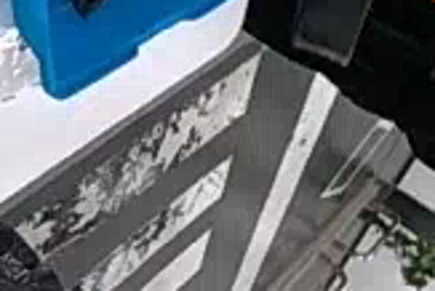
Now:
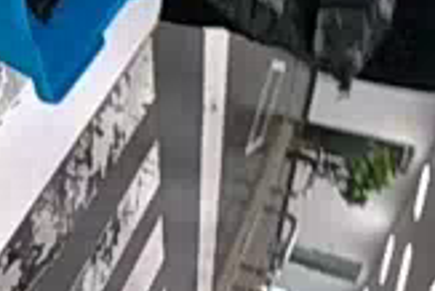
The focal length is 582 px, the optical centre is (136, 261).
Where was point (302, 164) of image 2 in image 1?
[375, 227]
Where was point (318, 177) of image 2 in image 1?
[386, 246]
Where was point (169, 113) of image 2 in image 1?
[256, 132]
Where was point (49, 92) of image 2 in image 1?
[55, 88]
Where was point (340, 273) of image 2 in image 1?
out of view
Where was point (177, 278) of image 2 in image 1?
out of view
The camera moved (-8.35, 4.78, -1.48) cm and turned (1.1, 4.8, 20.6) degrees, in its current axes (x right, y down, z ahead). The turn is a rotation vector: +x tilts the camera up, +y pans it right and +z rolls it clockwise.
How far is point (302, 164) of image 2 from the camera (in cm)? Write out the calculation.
In image 1: (375, 227)
Lens distortion: small
Without the rotation = (375, 227) rotated by (-1.1, -4.8, -20.6) degrees = (296, 168)
Parallax in x = 296 - 302 = -6 px, too small to triangulate
Depth: about 832.5 cm
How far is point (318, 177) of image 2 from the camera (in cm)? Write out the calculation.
In image 1: (386, 246)
Lens distortion: small
Without the rotation = (386, 246) rotated by (-1.1, -4.8, -20.6) degrees = (312, 182)
Parallax in x = 312 - 318 = -6 px, too small to triangulate
Depth: about 829.6 cm
